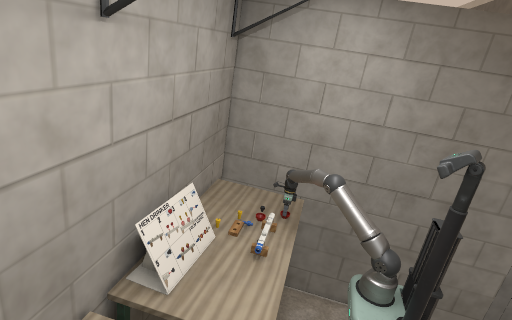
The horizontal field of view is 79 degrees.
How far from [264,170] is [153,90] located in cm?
119.0

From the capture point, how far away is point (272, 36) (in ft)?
6.323

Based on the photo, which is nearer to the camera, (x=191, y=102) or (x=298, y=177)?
(x=191, y=102)

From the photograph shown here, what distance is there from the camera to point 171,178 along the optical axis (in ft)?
4.910

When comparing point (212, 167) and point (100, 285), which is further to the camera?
point (212, 167)

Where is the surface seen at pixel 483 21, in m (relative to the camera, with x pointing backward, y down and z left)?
(-1.646, -0.731, -1.201)

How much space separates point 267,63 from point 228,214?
0.976 metres

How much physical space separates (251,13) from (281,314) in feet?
6.687

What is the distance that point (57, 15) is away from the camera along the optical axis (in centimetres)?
71.6

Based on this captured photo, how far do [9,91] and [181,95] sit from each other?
792mm

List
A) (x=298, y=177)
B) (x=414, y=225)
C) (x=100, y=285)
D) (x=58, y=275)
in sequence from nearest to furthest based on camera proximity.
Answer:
(x=58, y=275) < (x=100, y=285) < (x=298, y=177) < (x=414, y=225)

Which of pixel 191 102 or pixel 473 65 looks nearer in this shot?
pixel 191 102

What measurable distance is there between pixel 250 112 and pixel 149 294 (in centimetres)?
130.5

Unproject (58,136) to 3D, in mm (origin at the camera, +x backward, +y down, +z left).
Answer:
(-794, -60, 503)

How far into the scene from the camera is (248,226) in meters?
1.698

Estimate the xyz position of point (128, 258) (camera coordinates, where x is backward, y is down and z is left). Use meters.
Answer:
(-1.271, 0.401, 0.520)

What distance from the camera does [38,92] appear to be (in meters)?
0.712

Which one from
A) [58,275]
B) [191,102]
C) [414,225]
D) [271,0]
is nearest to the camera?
[58,275]

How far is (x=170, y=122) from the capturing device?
136.1 centimetres

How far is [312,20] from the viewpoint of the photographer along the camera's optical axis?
184.4 cm

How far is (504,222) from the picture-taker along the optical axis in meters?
1.937

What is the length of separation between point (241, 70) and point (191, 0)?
76.4cm

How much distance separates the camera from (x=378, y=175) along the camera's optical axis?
2037 millimetres
